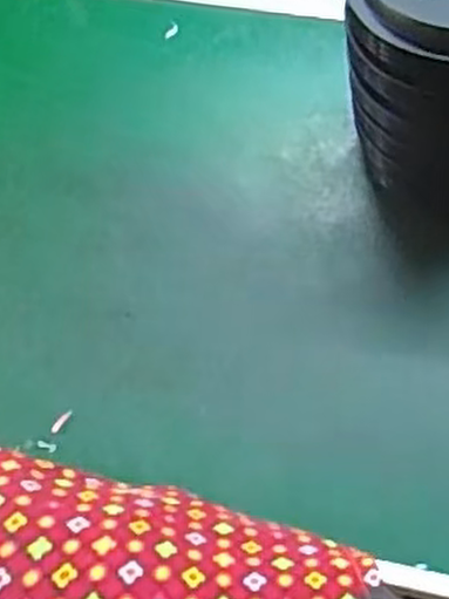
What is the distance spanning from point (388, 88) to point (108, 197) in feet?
0.58

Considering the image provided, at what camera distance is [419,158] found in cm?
44.4

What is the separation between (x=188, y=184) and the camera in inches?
19.85

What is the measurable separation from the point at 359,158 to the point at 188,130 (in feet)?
0.35

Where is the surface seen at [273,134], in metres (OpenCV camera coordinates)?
(0.030, -0.100, 0.516)

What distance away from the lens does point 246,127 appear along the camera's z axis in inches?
20.54

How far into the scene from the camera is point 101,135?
21.00 inches

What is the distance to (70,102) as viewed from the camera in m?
0.55

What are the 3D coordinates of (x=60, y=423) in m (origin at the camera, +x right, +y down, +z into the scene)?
(-0.082, 0.062, 0.460)

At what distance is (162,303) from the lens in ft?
1.56

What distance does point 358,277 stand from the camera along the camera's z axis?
18.26 inches

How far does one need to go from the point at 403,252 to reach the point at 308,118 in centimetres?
10.7

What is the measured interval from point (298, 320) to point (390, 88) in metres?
0.13

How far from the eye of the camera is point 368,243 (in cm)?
47.5

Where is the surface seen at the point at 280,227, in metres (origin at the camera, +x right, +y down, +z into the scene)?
(0.032, -0.041, 0.486)

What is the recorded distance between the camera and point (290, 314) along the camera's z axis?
0.46 m

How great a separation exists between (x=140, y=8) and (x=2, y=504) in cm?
36.6

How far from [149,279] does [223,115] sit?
119 millimetres
